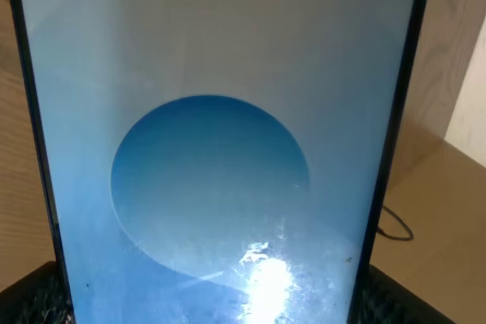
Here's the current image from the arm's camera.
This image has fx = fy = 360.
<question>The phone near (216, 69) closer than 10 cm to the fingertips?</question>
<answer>Yes.</answer>
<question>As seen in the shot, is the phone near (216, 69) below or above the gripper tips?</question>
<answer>Above.</answer>
